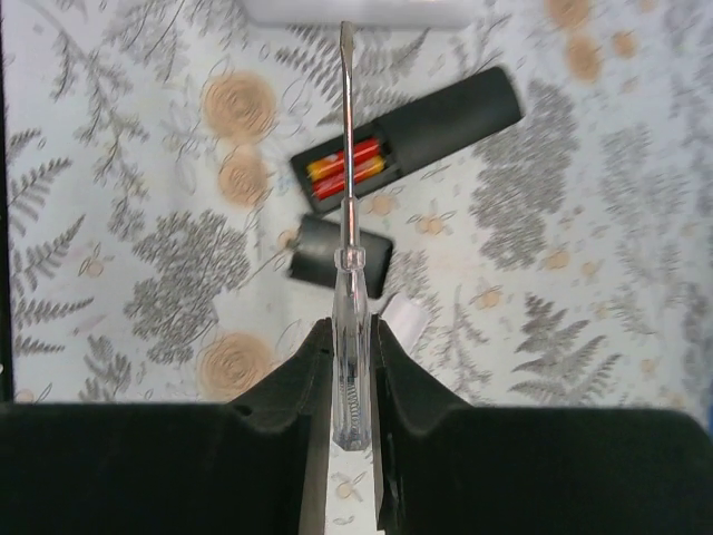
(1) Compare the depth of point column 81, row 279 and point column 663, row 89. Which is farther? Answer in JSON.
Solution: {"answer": "point column 663, row 89"}
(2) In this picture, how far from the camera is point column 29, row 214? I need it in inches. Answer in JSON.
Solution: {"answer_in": 8.6}
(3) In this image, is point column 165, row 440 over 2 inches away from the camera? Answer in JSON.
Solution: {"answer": false}
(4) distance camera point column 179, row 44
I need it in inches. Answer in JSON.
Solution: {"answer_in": 9.3}
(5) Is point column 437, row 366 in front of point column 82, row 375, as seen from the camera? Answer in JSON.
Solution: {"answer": false}
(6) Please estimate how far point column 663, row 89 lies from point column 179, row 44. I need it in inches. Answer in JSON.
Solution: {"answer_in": 13.2}
